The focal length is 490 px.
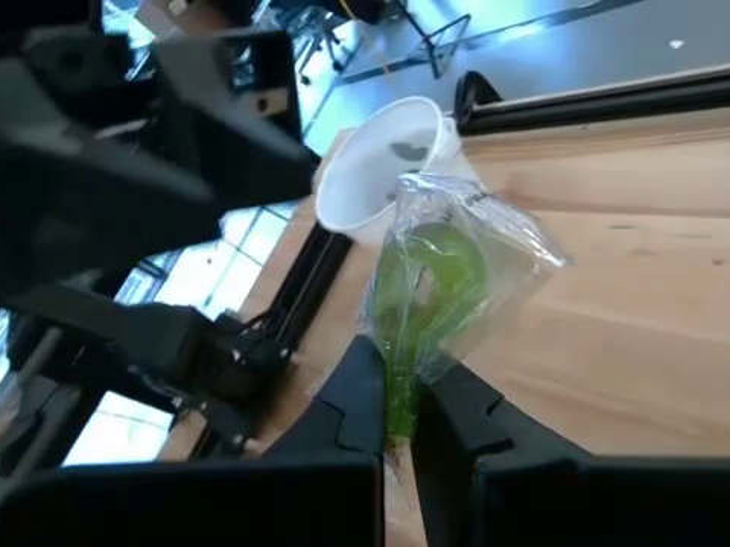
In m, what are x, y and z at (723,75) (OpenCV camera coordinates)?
(0.266, -0.147, 0.369)

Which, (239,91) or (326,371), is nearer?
(239,91)

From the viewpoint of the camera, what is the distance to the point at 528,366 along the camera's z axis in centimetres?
38.0

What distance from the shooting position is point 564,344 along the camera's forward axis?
37.0cm

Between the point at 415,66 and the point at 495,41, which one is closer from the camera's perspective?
the point at 495,41

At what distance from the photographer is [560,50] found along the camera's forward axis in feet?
6.31

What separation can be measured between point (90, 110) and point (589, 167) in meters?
0.40

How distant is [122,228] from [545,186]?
0.41 m

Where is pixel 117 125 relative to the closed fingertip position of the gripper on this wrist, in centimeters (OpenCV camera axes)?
(-9.4, -7.0, 5.9)

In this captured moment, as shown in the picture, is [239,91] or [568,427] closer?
[239,91]

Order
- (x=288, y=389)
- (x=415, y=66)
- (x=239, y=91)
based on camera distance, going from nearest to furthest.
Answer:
1. (x=239, y=91)
2. (x=288, y=389)
3. (x=415, y=66)

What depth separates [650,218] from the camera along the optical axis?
1.221ft

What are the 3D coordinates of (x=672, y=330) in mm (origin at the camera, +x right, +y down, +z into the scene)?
(200, 37, 323)

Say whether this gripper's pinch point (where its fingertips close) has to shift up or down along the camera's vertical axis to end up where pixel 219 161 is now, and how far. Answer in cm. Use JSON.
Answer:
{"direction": "up", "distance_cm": 5.2}

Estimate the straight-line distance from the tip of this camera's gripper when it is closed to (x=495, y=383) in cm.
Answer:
30.7

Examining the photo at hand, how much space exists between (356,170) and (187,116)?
373 millimetres

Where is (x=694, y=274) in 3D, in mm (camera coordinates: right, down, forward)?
(219, 1, 331)

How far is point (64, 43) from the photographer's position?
149 mm

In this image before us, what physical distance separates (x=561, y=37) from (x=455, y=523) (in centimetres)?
225.9

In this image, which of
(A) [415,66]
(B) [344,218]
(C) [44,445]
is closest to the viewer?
(B) [344,218]

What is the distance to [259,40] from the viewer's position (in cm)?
20.2

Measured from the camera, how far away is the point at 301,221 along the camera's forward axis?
2.413 feet

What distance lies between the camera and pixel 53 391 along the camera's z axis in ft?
3.03

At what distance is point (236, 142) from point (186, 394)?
17.25 inches

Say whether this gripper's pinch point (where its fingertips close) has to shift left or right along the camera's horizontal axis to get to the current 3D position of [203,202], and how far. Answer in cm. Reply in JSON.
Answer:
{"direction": "left", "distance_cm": 4.4}

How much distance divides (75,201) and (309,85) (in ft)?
11.73

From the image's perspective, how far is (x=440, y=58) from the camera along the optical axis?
2.55 meters
